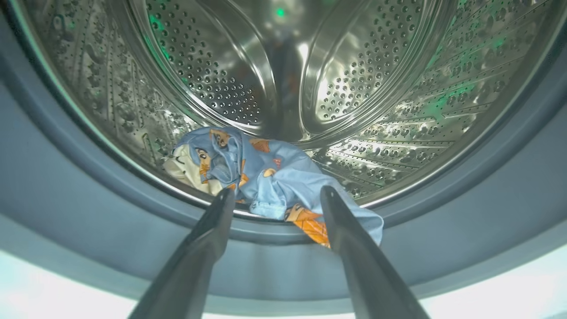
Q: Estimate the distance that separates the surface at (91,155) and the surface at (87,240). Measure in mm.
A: Approximately 68 mm.
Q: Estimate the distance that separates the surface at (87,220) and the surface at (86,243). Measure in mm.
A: Approximately 15 mm.
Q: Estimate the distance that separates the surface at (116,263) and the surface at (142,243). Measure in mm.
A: Approximately 22 mm.
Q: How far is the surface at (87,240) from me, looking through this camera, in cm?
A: The camera is 12 cm from the surface at (87,240).
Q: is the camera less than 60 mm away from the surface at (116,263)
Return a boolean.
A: False
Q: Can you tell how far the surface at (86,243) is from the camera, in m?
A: 0.12 m.
